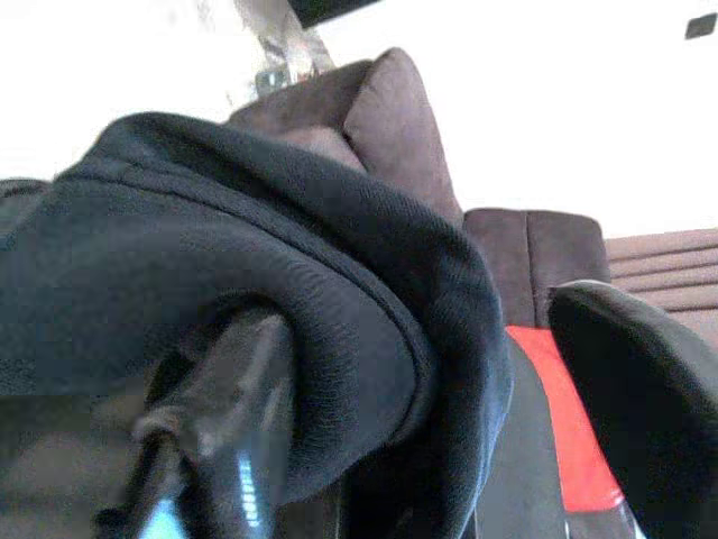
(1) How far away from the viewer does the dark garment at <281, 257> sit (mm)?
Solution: Maybe 86 mm.
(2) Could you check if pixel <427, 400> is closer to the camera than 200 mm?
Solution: Yes.
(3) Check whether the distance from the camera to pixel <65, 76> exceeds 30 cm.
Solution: Yes.
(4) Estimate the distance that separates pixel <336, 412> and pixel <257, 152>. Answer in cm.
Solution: Approximately 6.3 cm.
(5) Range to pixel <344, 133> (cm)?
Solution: 92.0 cm.
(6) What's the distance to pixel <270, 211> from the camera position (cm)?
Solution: About 10.1 cm.
